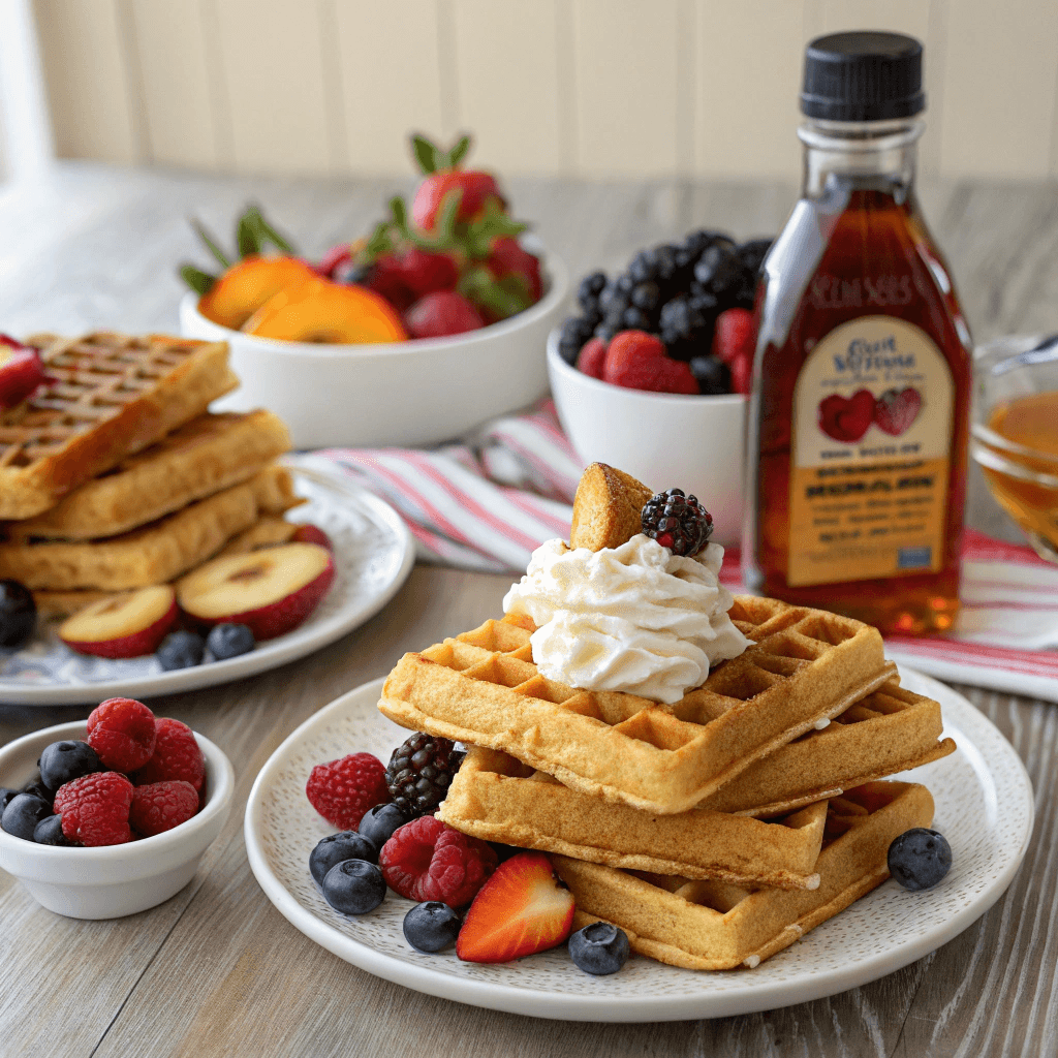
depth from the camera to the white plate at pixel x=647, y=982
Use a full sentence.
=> The camera sees the white plate at pixel x=647, y=982 at a depth of 561 mm.
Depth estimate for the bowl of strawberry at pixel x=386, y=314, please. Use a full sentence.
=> Measured from the camera, the bowl of strawberry at pixel x=386, y=314 is 918 mm away.
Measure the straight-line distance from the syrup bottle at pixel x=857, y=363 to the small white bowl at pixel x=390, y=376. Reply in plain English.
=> Straight-line distance, the syrup bottle at pixel x=857, y=363 to the small white bowl at pixel x=390, y=376: 254 mm.
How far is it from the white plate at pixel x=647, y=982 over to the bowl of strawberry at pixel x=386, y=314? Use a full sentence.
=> Between the white plate at pixel x=647, y=982 and the bowl of strawberry at pixel x=386, y=314, the distance is 425 mm.
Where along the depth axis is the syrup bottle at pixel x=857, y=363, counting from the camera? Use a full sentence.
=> Looking through the camera, the syrup bottle at pixel x=857, y=363 is about 710 mm away.
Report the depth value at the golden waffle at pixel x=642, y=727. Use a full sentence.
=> In camera coordinates, the golden waffle at pixel x=642, y=727 has a depth of 586 mm.
